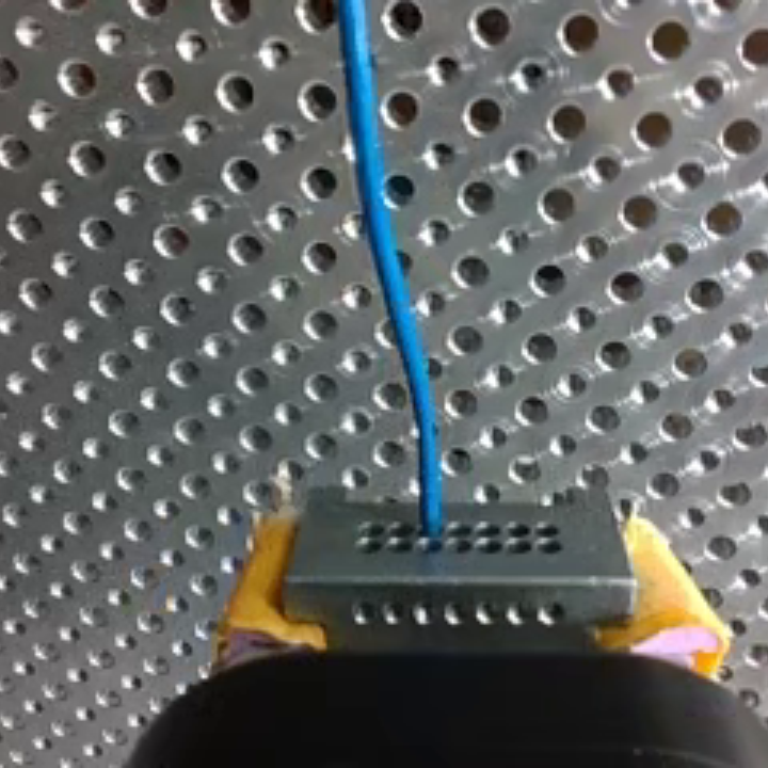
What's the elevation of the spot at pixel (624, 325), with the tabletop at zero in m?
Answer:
0.000 metres
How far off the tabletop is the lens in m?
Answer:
0.233 metres
